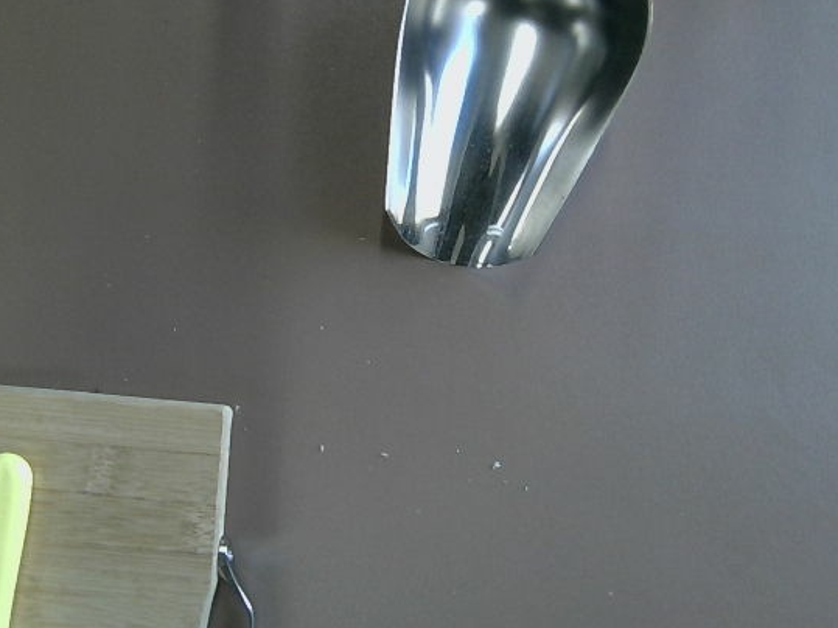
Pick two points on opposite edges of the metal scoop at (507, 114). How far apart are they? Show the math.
Actual size ≈ 9.1 cm
Edges: (392, 106), (607, 122)
Size in the image = √((607 - 392)² + (122 - 106)²) = 216 px
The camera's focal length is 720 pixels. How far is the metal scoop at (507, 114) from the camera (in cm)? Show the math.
Distance = focal length · actual size / size in the image = 720 · 9.1 / 216 = 30.3 cm
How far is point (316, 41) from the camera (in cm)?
32.4
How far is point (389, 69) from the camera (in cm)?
32.4
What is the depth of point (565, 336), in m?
0.329
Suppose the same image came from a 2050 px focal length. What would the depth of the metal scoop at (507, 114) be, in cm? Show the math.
Distance = focal length · actual size / size in the image = 2050 · 9.1 / 216 = 86.4 cm
